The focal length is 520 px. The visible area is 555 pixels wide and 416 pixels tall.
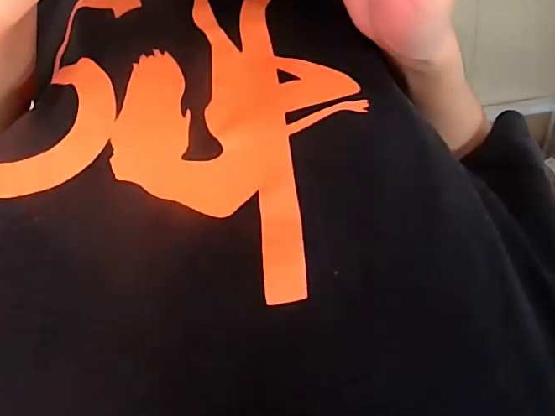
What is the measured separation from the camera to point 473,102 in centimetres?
31.3

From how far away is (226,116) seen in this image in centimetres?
24.4

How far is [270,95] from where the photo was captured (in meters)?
0.24

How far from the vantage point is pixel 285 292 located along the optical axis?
198mm

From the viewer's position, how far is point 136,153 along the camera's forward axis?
21.0 cm

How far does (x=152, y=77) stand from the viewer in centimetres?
23.6

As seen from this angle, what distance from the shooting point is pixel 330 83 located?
0.23 m
